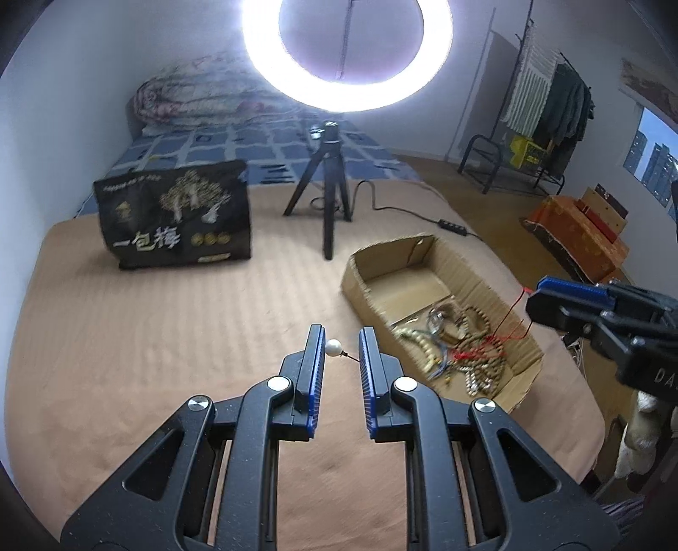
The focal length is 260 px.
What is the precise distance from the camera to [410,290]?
14.73 inches

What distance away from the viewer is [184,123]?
2.569 ft

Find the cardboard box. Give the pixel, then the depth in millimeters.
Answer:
(475, 276), 344 millimeters

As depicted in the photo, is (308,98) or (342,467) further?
(308,98)

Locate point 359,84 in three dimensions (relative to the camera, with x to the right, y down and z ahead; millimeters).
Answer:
(24, -236, 278)

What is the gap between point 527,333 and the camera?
10.90 inches

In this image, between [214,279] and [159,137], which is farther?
[159,137]

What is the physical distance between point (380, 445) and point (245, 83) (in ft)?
3.716

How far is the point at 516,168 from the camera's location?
67.29 inches

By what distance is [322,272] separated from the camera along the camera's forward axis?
15.06 inches

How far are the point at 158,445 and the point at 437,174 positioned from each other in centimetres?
199.3

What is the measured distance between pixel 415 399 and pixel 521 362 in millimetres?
324

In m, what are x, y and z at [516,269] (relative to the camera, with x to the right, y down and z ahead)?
(0.882, 0.009, 1.092)

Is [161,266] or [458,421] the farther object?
[161,266]

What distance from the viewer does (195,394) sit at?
22.1 centimetres

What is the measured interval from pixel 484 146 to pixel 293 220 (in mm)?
2138

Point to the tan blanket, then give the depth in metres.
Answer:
[148,339], 0.247 metres

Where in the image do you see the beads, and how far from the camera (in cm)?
(479, 365), 28.3 cm

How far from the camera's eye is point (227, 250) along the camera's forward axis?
34.5 cm

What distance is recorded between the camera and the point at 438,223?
21.41 inches
